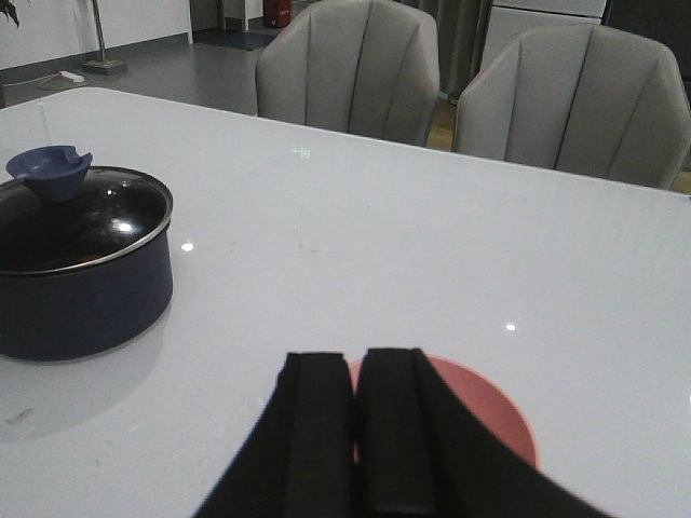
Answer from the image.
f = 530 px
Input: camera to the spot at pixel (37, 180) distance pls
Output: Estimated at 400 millimetres.
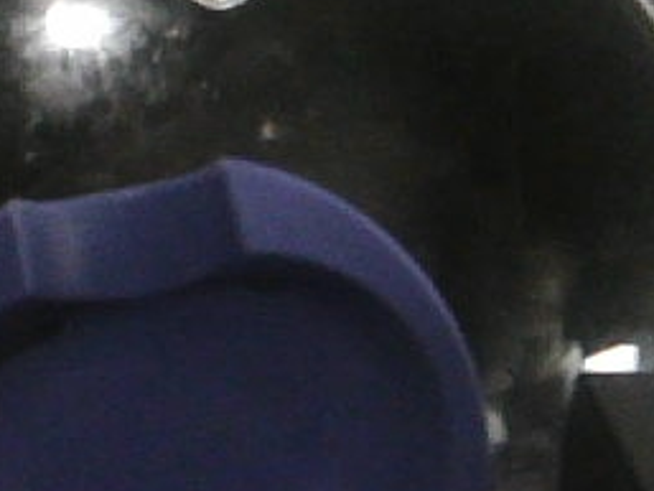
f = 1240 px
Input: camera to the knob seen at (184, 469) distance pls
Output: Estimated at 122 millimetres.
